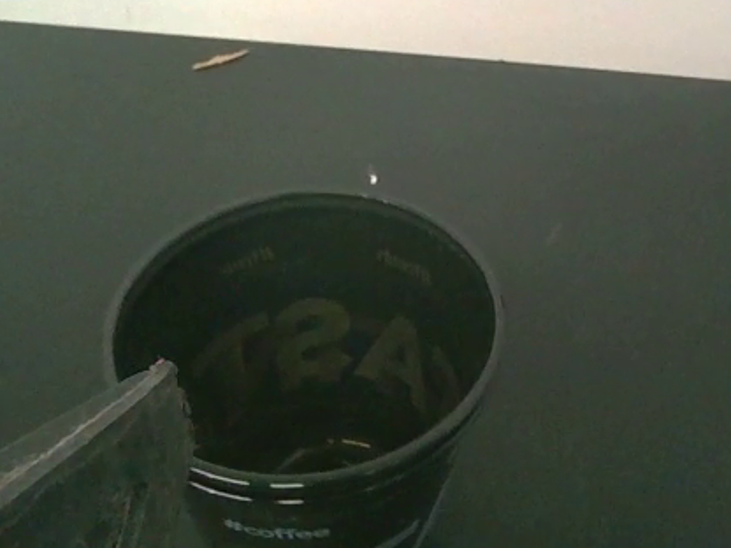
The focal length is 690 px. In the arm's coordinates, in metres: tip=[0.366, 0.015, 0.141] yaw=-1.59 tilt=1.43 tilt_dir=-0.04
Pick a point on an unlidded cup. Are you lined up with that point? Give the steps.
Unlidded cup: pixel (327, 327)
Spot straight below the gripper: below the picture
Offset right in the picture ~ -0.040 m
Offset up in the picture ~ 0.088 m
Picture right, in the arm's axes = (cos(yaw), sin(yaw)) = (cos(-1.59), sin(-1.59)) = (-0.019, -1.000)
Picture up, in the arm's axes = (-sin(yaw), cos(yaw)) = (1.000, -0.019)
Move = offset right * picture right + offset up * picture up = -0.040 * (-0.019, -1.000) + 0.088 * (1.000, -0.019) = (0.089, 0.038) m
Goal = tip + move = (0.366, 0.015) + (0.089, 0.038) = (0.455, 0.053) m
Length of the move = sqrt(0.089**2 + 0.038**2) = 0.097 m
Lined up (within 0.02 m)? 0.097 >= 0.02, so no
